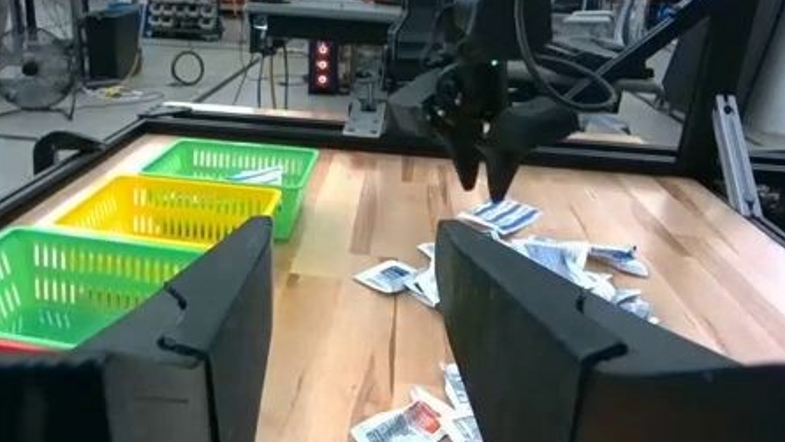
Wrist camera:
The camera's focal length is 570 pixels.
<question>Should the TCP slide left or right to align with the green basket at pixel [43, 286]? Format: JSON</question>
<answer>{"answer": "left"}</answer>
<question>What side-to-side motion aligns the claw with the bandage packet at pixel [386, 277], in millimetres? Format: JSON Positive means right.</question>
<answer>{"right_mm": 52}</answer>
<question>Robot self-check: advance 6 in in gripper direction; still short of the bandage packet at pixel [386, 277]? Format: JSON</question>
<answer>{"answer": true}</answer>
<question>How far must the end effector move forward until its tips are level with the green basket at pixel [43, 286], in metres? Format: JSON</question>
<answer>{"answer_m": 0.249}</answer>
